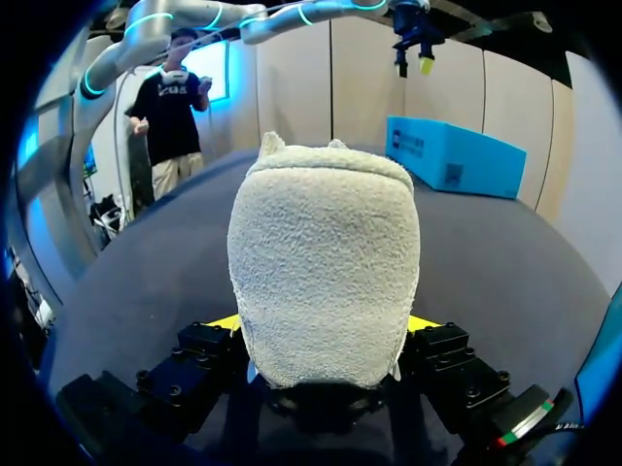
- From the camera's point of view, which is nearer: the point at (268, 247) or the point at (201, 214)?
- the point at (268, 247)
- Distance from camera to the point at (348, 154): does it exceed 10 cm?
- no
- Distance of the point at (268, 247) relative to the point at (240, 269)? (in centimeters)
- approximately 1.3 cm
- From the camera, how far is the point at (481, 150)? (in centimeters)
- approximately 30.5 cm
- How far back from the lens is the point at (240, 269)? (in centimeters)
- approximately 6.0 cm
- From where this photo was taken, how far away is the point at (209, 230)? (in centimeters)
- approximately 24.9 cm
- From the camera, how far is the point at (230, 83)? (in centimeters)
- approximately 133.6 cm
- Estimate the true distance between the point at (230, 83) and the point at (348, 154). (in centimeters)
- approximately 210.5 cm
